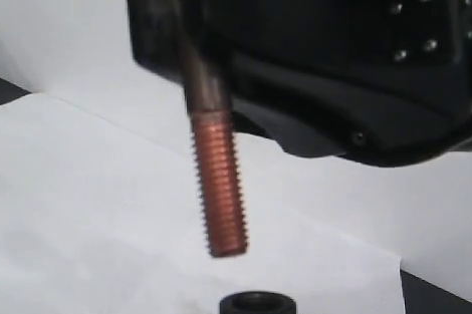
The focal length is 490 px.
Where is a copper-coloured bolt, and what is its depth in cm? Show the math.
Pixel: (220, 144)
Opposite edges: (201, 55), (230, 256)
Apparent size = √((230 − 201)² + (256 − 55)²) = 203 px
Actual size ≈ 3.9 cm
Distance = focal length × actual size / apparent size = 490 × 3.9 / 203 = 9.4 cm
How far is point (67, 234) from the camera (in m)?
0.502
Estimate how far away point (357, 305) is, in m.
0.595
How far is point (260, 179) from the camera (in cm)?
72.2
